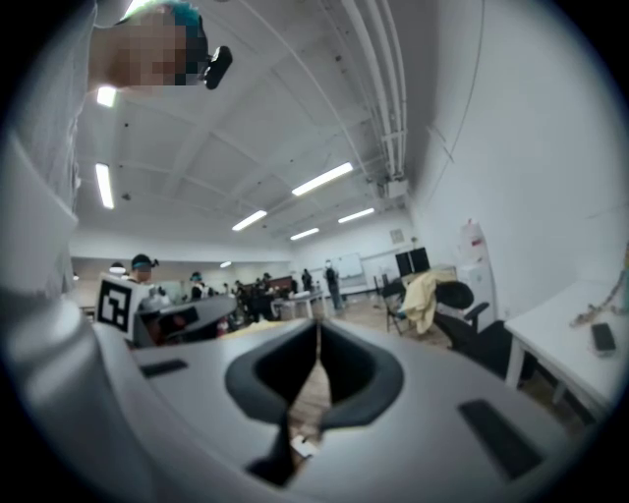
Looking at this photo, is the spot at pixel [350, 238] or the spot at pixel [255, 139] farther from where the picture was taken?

the spot at pixel [350, 238]

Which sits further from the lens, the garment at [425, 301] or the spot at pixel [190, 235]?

the spot at pixel [190, 235]

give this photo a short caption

gripper view of a busy workroom

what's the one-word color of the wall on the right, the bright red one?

white

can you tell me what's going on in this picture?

a fisheye view past a gripper's dark fingers shows a large white room with people, tables, office chairs and a pale yellow cloth draped over a chair.

